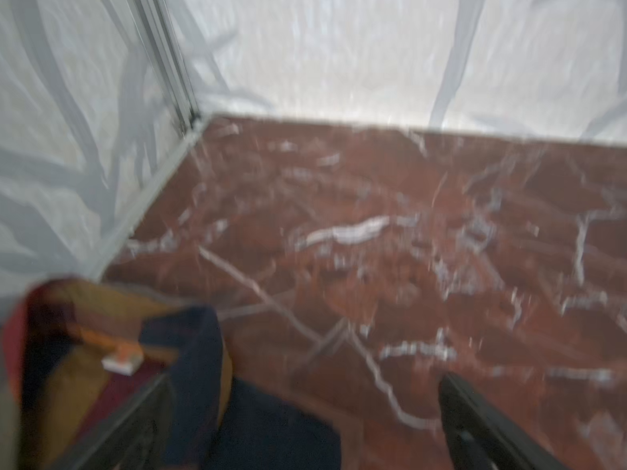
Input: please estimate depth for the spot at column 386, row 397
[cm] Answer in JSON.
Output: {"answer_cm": 18.2}
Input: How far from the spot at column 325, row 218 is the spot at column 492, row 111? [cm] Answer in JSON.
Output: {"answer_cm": 29.9}
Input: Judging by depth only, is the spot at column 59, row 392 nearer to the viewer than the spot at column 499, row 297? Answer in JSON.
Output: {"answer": true}
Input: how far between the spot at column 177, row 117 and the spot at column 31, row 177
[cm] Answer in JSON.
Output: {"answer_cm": 22.5}
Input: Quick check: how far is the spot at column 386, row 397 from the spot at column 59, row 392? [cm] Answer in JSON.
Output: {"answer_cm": 20.4}
